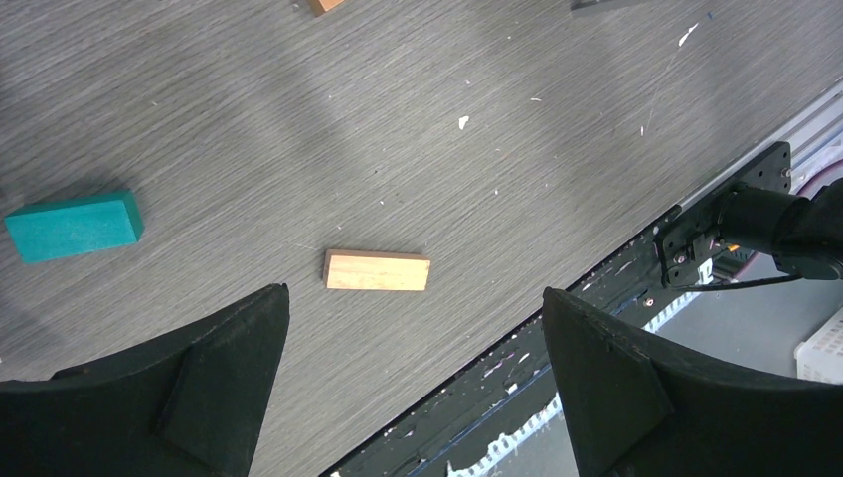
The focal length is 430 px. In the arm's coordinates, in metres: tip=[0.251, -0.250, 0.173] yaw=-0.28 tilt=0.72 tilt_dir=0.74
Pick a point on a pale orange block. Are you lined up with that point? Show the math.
Pale orange block: at (358, 270)
Where the gripper would land if lowered straight down: (319, 208)
Error right in the image ≈ 0.021 m
Error up in the image ≈ -0.043 m
Image right, in the arm's axes = (cos(yaw), sin(yaw)) = (cos(-0.28), sin(-0.28)) = (0.961, -0.276)
Image up, in the arm's axes = (-sin(yaw), cos(yaw)) = (0.276, 0.961)
Move = error right × image right + error up × image up = 0.021 × (0.961, -0.276) + (-0.043) × (0.276, 0.961) = (0.008, -0.047) m
New position = tip + move = (0.251, -0.250) + (0.008, -0.047) = (0.259, -0.297) m
Distance to move = √(0.008² + (-0.047)²) = 0.048 m
Lined up (within 0.02 m)? 0.048 ≥ 0.02, so no
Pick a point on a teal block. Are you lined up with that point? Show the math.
Teal block: at (88, 224)
Where the gripper would land if lowered straight down: (319, 208)
Error right in the image ≈ -0.122 m
Error up in the image ≈ 0.008 m (as if seen from straight overhead; perspective puts the point's pixel below the landing spot)
Image right, in the arm's axes = (cos(yaw), sin(yaw)) = (cos(-0.28), sin(-0.28)) = (0.961, -0.276)
Image up, in the arm's axes = (-sin(yaw), cos(yaw)) = (0.276, 0.961)
Move = error right × image right + error up × image up = -0.122 × (0.961, -0.276) + 0.008 × (0.276, 0.961) = (-0.115, 0.041) m
New position = tip + move = (0.251, -0.250) + (-0.115, 0.041) = (0.136, -0.209) m
Distance to move = √((-0.115)² + 0.041²) = 0.122 m
Lined up (within 0.02 m)? 0.122 ≥ 0.02, so no
